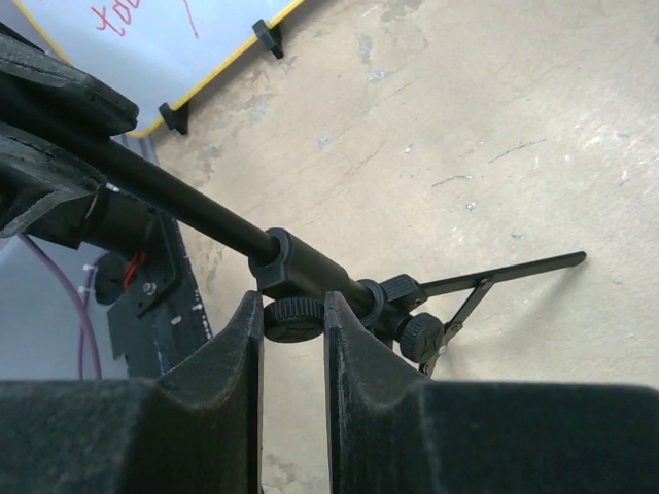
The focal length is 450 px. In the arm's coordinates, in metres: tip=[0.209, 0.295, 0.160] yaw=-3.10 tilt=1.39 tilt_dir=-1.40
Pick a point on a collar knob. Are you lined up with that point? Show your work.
Collar knob: at (293, 319)
Spot straight below the gripper: (297, 299)
Offset right in the picture: about 0.004 m
Offset up in the picture: about -0.009 m
Picture right, in the arm's axes = (cos(yaw), sin(yaw)) = (cos(-3.10), sin(-3.10)) = (-0.999, -0.042)
Picture up, in the arm's axes = (-sin(yaw), cos(yaw)) = (0.042, -0.999)
Move = offset right * picture right + offset up * picture up = 0.004 * (-0.999, -0.042) + (-0.009) * (0.042, -0.999) = (-0.004, 0.009) m
Goal = tip + move = (0.209, 0.295) + (-0.004, 0.009) = (0.205, 0.304) m
Distance to move = sqrt((-0.004)^2 + 0.009^2) = 0.010 m
Lined up (within 0.02 m)? 0.010 < 0.02, so yes
